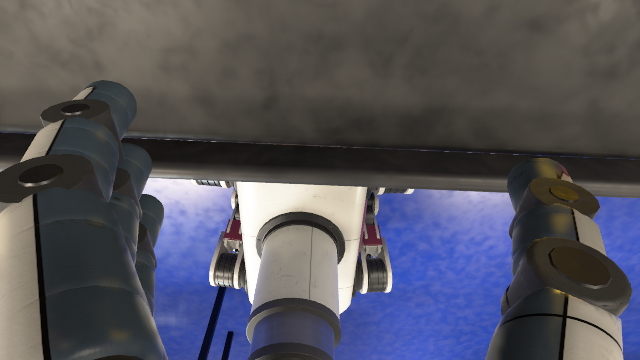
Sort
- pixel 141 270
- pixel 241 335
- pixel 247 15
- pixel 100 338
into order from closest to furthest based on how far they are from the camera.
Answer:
pixel 100 338, pixel 141 270, pixel 247 15, pixel 241 335

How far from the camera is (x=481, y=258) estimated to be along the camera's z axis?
1605 mm

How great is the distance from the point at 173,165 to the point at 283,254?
1.188ft

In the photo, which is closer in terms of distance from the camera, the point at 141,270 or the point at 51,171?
the point at 51,171

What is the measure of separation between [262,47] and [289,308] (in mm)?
406

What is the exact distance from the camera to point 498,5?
1.060 feet

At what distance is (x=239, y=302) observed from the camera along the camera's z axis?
179.8cm

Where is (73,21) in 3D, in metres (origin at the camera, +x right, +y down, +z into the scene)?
(-0.228, -0.147, 0.334)

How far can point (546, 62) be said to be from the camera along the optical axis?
351 millimetres

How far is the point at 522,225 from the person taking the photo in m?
0.11

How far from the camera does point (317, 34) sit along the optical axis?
33.9 centimetres

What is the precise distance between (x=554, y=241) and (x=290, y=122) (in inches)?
12.65

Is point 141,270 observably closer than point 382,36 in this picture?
Yes

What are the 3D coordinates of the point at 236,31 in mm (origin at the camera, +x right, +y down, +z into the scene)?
(-78, -139, 338)

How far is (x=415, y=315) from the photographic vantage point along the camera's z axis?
1841mm

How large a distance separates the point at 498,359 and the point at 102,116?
0.358ft

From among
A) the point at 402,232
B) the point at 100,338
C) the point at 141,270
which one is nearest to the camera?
the point at 100,338

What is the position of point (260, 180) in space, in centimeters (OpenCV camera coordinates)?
(-5.9, 0.1, 36.1)

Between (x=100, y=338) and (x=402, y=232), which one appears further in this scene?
(x=402, y=232)

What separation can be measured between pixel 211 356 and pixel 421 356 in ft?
3.94

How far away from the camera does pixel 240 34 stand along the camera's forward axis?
339 millimetres

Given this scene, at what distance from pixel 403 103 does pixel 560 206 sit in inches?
11.25

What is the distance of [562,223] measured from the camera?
9.8 centimetres
